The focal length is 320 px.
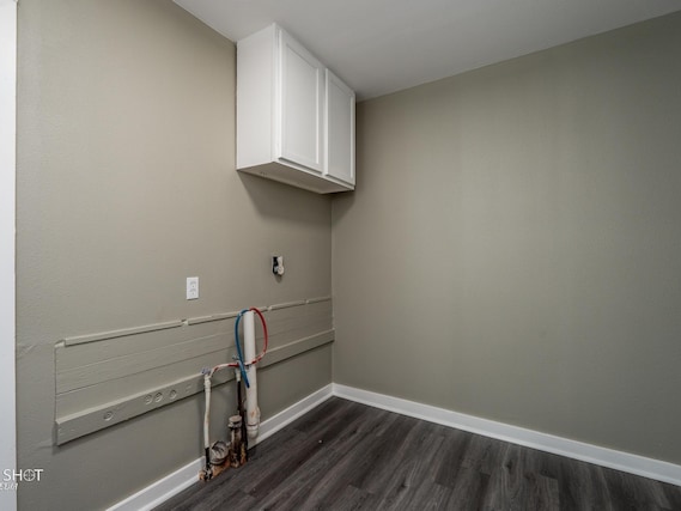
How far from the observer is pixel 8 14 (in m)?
1.13

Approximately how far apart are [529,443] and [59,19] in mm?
3401

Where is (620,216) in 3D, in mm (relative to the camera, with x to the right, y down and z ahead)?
(1672, -237, 2015)

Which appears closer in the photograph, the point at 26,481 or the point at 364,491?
the point at 26,481

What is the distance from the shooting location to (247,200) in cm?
211

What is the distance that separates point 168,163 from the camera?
166 cm

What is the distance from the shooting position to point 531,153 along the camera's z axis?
2.24m

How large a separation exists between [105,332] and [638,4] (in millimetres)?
3205

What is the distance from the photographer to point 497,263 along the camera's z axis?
7.71 ft

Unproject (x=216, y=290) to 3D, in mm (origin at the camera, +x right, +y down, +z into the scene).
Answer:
(-747, 207, 1907)

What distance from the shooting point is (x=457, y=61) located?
2335 millimetres

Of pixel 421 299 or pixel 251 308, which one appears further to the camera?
pixel 421 299

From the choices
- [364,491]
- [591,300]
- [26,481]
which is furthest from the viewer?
[591,300]

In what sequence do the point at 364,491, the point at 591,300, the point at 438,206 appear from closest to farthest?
1. the point at 364,491
2. the point at 591,300
3. the point at 438,206

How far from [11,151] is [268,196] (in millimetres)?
1337

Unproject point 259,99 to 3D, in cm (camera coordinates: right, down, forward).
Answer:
(-50, -94, 194)

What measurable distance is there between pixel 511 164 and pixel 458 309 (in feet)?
3.58

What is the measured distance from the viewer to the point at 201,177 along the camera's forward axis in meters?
1.83

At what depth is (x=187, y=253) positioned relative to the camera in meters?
1.75

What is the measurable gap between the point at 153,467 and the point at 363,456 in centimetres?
119

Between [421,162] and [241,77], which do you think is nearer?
[241,77]

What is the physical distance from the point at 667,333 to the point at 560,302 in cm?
51

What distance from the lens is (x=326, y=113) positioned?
229 cm
